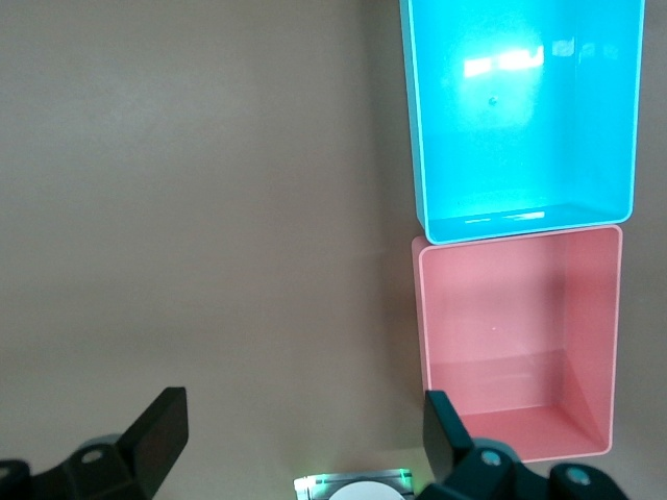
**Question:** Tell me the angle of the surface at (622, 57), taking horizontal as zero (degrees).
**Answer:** 82

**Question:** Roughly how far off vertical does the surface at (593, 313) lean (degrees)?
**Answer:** 9

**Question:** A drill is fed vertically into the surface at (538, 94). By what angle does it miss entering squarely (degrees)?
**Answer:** 1

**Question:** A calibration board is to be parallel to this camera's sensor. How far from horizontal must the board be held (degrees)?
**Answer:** 13

